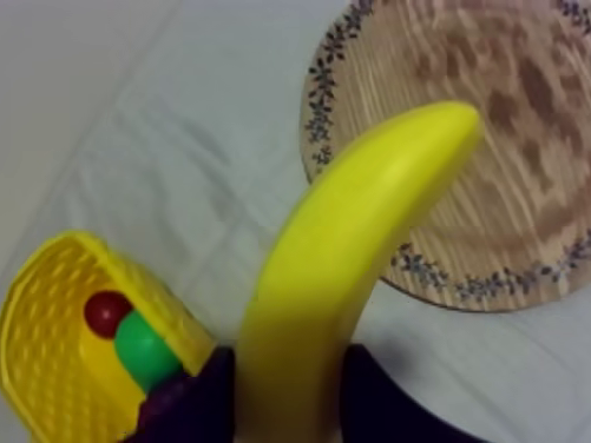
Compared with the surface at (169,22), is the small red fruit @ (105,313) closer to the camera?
yes

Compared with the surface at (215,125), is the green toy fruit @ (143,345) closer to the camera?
yes

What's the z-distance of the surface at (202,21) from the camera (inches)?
17.8 in

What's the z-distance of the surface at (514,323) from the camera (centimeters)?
33.3 cm

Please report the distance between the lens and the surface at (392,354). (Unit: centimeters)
36.2 cm

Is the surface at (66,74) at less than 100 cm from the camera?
yes

